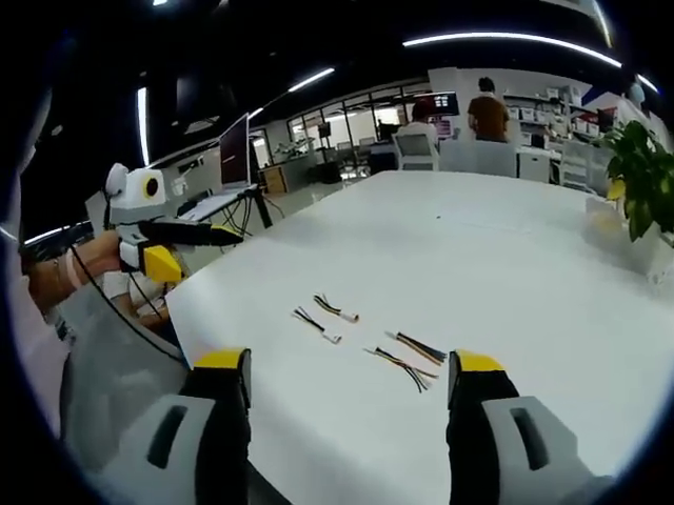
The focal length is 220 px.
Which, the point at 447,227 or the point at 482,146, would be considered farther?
the point at 482,146

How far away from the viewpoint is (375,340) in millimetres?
256

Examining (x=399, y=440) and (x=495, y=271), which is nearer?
(x=399, y=440)

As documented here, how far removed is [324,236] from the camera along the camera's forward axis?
551 millimetres

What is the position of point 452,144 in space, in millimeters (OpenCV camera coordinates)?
(588, -608, 1006)

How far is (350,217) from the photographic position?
63.0 cm

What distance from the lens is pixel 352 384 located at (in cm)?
20.9

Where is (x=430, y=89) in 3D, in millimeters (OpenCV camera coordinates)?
(2052, -3986, 3954)

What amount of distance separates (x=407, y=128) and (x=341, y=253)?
2.173 m

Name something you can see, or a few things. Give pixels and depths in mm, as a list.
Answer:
- leads (333, 308): 318 mm

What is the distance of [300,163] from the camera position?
476.1cm

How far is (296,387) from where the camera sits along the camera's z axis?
215 millimetres

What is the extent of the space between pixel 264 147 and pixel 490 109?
5574 millimetres

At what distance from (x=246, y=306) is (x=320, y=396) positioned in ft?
0.741

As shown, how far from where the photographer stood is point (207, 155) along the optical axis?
4625 mm

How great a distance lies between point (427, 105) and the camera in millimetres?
2486

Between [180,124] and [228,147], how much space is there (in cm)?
479.6

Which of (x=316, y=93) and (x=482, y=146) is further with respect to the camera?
(x=316, y=93)
